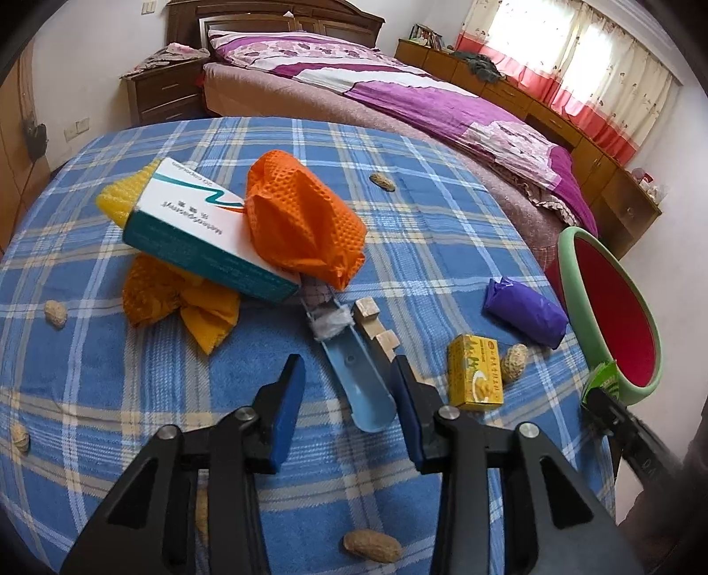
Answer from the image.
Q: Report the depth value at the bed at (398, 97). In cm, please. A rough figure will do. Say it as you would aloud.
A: Seventy centimetres
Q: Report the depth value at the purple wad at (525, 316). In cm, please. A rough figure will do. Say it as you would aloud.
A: Sixteen centimetres
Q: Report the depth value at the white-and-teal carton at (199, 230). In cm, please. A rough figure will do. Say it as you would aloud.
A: Ten centimetres
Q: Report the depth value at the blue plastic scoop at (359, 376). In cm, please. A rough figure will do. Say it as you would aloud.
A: Thirteen centimetres
